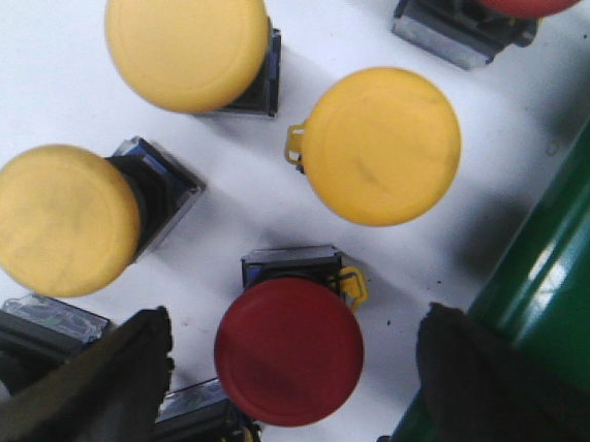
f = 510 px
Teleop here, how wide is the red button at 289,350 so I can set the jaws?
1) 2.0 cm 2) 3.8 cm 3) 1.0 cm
2

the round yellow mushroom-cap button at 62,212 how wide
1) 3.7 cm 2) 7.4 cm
1

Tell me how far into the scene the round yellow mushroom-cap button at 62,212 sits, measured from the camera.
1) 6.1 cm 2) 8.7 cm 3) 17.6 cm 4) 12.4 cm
4

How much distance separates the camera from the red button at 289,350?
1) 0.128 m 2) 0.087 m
1

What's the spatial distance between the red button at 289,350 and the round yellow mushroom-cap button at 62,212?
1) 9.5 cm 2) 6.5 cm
2

